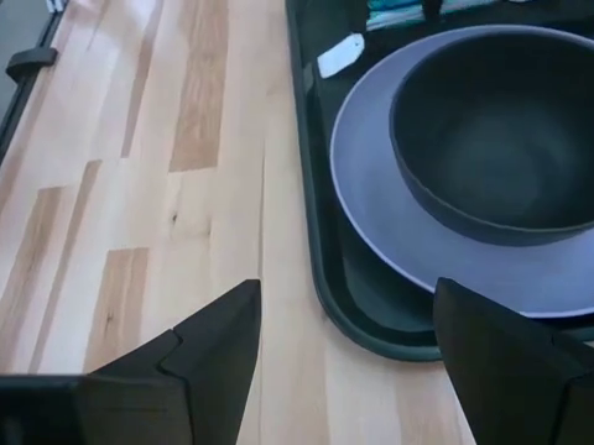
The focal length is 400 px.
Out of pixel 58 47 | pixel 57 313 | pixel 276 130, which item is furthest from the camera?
pixel 58 47

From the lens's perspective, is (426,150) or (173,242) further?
(173,242)

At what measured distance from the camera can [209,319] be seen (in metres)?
0.080

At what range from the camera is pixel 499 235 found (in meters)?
0.214

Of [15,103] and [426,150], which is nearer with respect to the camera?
[426,150]

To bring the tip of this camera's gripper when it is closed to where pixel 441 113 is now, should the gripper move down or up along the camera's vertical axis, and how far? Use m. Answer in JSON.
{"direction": "up", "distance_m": 0.099}

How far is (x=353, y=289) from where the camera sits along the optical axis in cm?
28.7

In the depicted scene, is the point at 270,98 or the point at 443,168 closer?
the point at 443,168

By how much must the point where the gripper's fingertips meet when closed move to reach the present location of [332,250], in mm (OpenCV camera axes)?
(13, 1, 190)

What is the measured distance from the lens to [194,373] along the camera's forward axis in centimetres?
6.2

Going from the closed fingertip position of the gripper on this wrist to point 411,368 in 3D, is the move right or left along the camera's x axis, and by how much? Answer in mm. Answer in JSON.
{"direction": "right", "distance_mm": 60}

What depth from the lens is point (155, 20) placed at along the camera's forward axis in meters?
0.496

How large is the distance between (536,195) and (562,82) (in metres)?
0.078

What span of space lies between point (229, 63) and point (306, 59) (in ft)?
0.276

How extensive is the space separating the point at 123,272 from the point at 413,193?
0.769ft

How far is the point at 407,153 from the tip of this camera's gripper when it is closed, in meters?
0.182

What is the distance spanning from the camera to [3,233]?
369 mm

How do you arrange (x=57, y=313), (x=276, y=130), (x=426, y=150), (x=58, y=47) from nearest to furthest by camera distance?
(x=426, y=150) → (x=57, y=313) → (x=276, y=130) → (x=58, y=47)

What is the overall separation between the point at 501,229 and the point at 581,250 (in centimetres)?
10.4

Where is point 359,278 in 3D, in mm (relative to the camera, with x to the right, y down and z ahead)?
(45, 41, 290)

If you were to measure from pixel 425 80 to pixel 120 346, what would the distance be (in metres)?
0.288

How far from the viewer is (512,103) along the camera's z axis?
0.952ft

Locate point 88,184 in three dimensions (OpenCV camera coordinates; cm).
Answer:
(-19.4, -3.5, 38.1)

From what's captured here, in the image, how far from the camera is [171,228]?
1.123 feet

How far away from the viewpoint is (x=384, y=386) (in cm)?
25.6

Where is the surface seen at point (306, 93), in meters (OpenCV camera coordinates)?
(0.009, -0.124, 0.389)

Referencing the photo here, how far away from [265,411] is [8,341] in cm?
21.2
